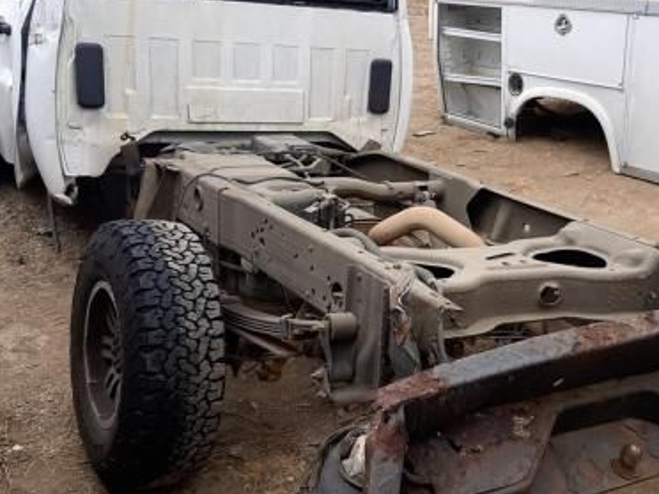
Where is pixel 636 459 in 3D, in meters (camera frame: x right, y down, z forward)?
(0.78, 0.54, 2.47)

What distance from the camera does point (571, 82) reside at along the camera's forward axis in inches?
285

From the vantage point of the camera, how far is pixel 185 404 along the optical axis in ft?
9.63

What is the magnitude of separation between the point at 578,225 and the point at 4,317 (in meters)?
2.70

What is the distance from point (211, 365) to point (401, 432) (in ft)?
3.22

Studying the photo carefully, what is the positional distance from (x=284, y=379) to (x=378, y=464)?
1.94m

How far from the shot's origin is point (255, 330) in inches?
125

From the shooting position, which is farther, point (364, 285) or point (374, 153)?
point (374, 153)

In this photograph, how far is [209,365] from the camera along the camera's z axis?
298 cm

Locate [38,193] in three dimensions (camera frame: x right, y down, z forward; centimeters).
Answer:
(-187, -34, 645)

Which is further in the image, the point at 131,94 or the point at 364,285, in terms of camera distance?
the point at 131,94

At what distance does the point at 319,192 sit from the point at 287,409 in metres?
0.85

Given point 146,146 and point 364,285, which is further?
point 146,146

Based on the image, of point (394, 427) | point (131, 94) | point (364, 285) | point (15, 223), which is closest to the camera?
point (394, 427)

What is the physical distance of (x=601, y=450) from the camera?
8.24ft

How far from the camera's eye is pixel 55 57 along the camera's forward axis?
431cm

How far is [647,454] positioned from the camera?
255 cm

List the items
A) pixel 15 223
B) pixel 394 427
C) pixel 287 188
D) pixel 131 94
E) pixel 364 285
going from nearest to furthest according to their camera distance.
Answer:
1. pixel 394 427
2. pixel 364 285
3. pixel 287 188
4. pixel 131 94
5. pixel 15 223

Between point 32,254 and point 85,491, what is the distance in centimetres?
242

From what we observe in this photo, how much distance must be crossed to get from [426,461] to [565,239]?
4.71 ft

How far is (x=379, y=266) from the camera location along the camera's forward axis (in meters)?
2.74

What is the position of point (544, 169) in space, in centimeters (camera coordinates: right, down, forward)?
(162, -59, 736)

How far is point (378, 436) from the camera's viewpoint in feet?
6.97
